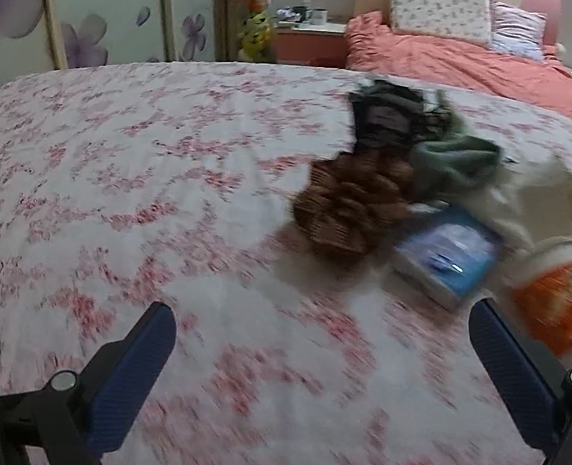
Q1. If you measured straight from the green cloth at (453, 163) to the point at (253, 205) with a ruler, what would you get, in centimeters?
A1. The Euclidean distance from the green cloth at (453, 163) to the point at (253, 205) measures 15.2cm.

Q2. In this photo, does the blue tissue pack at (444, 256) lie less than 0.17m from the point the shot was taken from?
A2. No.

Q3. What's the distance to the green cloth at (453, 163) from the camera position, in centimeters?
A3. The z-distance from the camera to the green cloth at (453, 163) is 22.8cm.

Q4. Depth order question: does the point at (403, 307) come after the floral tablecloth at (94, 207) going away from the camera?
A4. No.

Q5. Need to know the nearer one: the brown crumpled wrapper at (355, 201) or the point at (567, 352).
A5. Comparing the brown crumpled wrapper at (355, 201) with the point at (567, 352), the nearer to the camera is the point at (567, 352).

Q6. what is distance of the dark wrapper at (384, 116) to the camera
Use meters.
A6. The camera sees the dark wrapper at (384, 116) at a depth of 0.227m.

